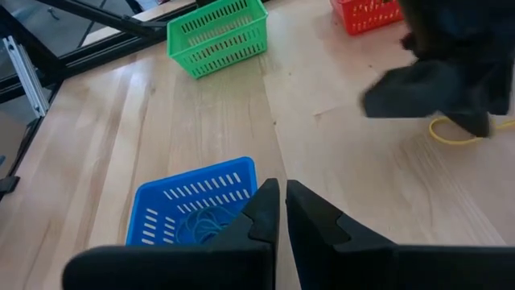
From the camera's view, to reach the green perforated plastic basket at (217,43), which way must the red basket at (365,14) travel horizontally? Left
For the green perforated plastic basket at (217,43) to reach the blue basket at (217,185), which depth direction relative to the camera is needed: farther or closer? Closer
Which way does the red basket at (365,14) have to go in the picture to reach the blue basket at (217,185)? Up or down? Down
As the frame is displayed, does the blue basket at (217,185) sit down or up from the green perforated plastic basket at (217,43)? Down
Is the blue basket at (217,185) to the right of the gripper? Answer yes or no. No
